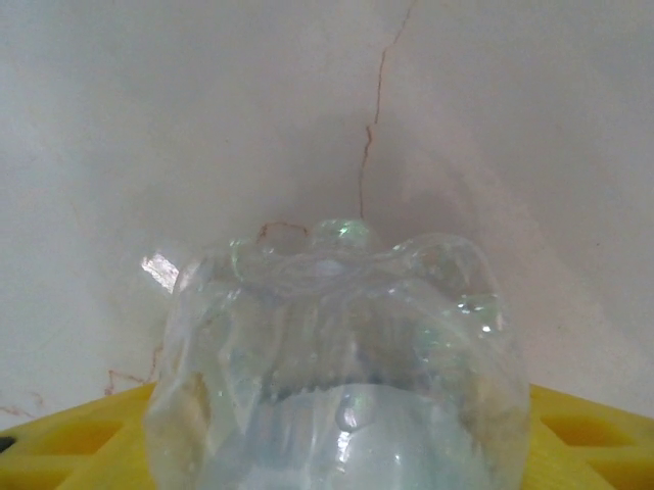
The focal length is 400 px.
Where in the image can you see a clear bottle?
[337, 347]

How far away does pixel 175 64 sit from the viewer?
0.091 m

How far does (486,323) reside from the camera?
9.7 centimetres

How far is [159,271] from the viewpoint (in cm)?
10.1

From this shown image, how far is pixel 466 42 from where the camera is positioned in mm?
88

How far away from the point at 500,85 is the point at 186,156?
74 millimetres

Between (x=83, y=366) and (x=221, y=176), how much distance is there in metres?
0.065

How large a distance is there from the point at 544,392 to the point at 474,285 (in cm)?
2.8

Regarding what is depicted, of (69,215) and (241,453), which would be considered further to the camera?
(69,215)

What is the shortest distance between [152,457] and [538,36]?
4.48 inches

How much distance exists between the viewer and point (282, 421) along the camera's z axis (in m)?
0.062

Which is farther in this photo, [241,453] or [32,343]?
[32,343]

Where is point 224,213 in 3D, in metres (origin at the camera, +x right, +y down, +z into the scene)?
(-0.025, -0.007, 0.098)

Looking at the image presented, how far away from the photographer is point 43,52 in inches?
3.60

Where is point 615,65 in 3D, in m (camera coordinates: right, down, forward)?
(0.064, -0.040, 0.089)

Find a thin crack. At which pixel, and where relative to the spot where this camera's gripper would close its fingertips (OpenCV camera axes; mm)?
[378,99], offset (10, -68, -2)

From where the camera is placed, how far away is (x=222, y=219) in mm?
98

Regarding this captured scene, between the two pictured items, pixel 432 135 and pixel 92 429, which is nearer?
pixel 92 429

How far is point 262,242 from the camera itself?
0.099 m
